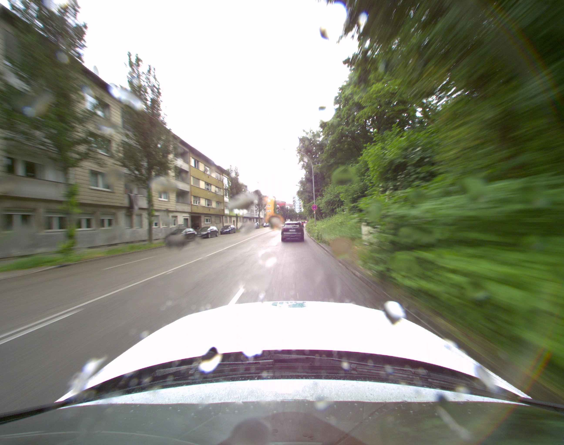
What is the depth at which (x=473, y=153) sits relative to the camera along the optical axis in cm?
446

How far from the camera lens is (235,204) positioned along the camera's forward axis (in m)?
42.3

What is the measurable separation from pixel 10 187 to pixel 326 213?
2665 centimetres

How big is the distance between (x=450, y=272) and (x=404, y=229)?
1.61 meters

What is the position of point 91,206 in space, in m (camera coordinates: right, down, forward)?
(-14.75, -1.08, 16.04)

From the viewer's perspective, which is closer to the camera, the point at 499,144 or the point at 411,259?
the point at 411,259

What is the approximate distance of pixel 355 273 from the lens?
20.3 ft

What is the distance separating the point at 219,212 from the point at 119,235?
960 inches

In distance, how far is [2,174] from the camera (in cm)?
1089

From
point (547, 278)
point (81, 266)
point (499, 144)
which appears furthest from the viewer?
point (81, 266)

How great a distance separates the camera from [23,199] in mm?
11927

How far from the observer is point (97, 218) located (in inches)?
647

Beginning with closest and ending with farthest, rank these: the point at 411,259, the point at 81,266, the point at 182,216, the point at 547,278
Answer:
the point at 547,278, the point at 411,259, the point at 81,266, the point at 182,216

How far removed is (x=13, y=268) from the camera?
27.7 ft

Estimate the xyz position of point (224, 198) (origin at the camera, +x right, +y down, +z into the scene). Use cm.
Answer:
(-1333, -498, 4598)

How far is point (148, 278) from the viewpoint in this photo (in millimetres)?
6121

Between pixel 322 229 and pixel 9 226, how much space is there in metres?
18.3

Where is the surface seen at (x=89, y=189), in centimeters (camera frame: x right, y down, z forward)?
(-1455, -234, 1560)

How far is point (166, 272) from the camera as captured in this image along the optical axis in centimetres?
697

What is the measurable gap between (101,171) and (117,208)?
3303mm

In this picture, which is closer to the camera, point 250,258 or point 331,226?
point 250,258

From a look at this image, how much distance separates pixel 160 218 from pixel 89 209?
8.51m

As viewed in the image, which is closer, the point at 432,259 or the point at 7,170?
the point at 432,259
